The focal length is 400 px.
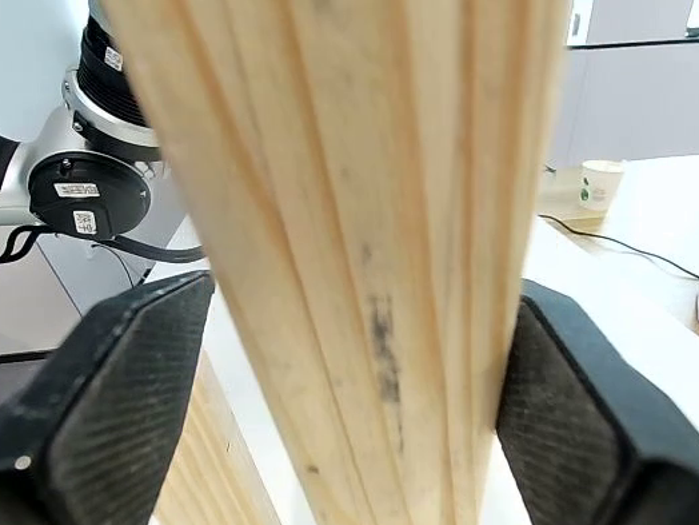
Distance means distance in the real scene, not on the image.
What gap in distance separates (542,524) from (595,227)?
32.54 inches

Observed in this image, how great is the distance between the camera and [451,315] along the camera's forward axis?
6.7cm

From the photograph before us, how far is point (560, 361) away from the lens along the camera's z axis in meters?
0.062

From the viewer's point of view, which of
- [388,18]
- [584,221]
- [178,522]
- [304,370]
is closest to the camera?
[388,18]

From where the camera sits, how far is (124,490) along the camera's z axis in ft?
0.205

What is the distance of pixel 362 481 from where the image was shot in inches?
3.27

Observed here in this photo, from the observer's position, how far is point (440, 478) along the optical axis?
84 millimetres

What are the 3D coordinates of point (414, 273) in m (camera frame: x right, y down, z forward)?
(0.010, 0.002, 0.063)

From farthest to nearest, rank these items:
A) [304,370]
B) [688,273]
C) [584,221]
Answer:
[584,221] → [688,273] → [304,370]

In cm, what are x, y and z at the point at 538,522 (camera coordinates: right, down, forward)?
(3.2, 4.4, 6.9)

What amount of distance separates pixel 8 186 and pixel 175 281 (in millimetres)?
284

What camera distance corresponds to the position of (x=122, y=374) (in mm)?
61

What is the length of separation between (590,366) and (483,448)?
0.115 ft

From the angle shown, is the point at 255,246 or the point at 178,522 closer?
the point at 255,246

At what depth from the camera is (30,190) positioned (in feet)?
0.876

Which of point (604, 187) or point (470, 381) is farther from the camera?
point (604, 187)

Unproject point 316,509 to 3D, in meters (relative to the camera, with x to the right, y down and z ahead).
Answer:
(-0.007, 0.056, 0.091)

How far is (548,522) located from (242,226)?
67mm

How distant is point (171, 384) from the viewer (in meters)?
0.077

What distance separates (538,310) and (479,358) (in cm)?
1.3

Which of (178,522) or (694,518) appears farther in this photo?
(178,522)

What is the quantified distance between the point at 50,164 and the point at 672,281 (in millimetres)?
755

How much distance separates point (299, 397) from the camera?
7.4cm
